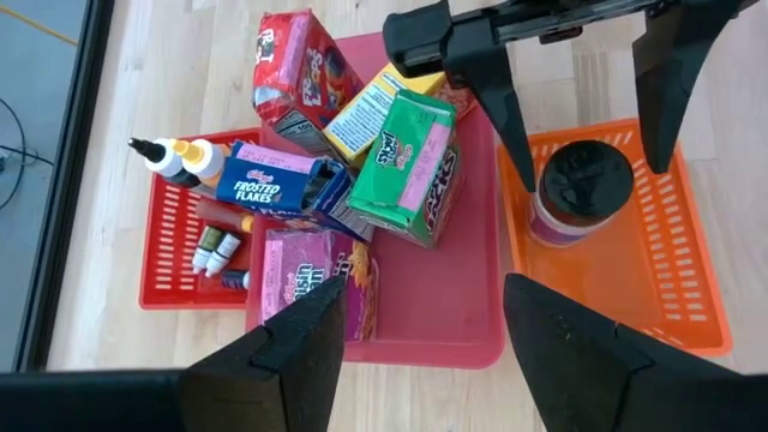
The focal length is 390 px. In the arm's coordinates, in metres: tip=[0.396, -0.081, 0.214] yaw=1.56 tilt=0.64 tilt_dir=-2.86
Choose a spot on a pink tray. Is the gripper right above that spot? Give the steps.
Pink tray: at (462, 315)
Going straight down, the gripper lands at: (458, 310)
Offset right in the image ≈ 0.003 m
Offset up in the image ≈ -0.004 m
Image right, in the arm's axes = (cos(yaw), sin(yaw)) = (cos(1.56), sin(1.56)) = (0.011, 1.000)
Image up, in the arm's axes = (-sin(yaw), cos(yaw)) = (-1.000, 0.011)
Move = offset right × image right + offset up × image up = 0.003 × (0.011, 1.000) + (-0.004) × (-1.000, 0.011) = (0.004, 0.003) m
Goal = tip + move = (0.396, -0.081) + (0.004, 0.003) = (0.400, -0.078) m
Length of the move = √(0.004² + 0.003²) = 0.005 m
Lined up (within 0.02 m)? 0.005 < 0.02, so yes
